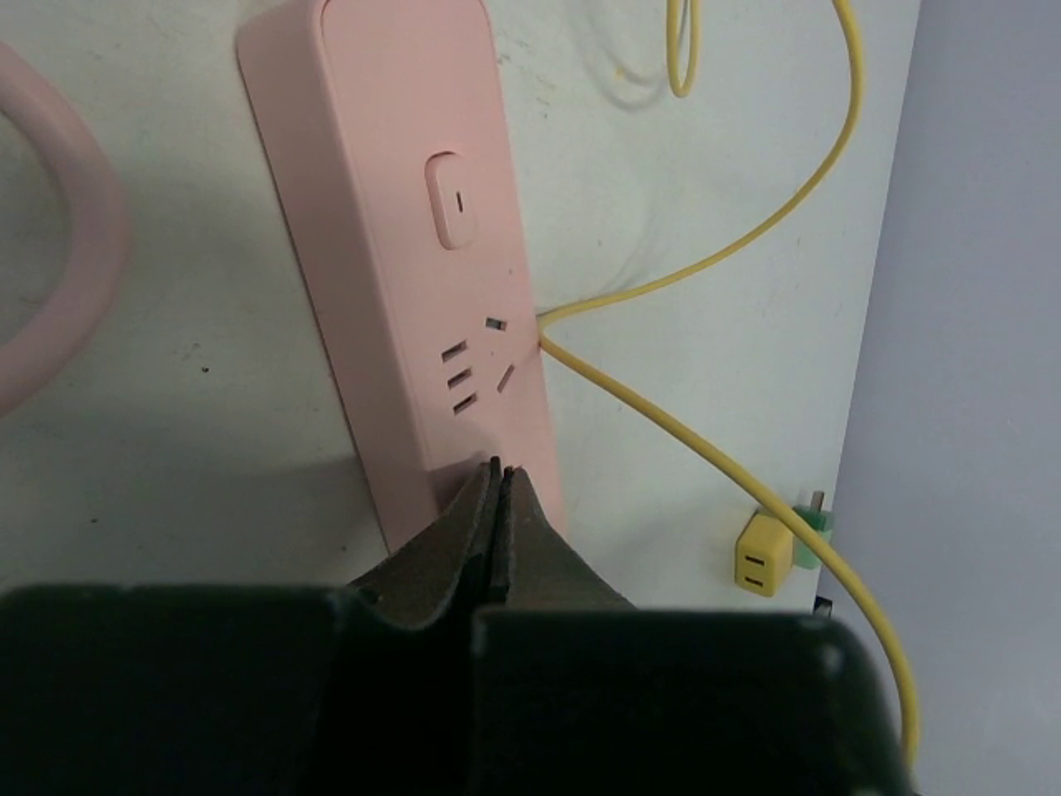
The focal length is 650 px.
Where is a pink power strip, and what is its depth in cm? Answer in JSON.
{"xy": [373, 92], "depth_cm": 10.8}
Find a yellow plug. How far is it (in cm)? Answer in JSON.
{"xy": [765, 546], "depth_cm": 40.8}
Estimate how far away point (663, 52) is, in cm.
23.4
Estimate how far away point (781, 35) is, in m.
0.32
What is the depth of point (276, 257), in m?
0.13
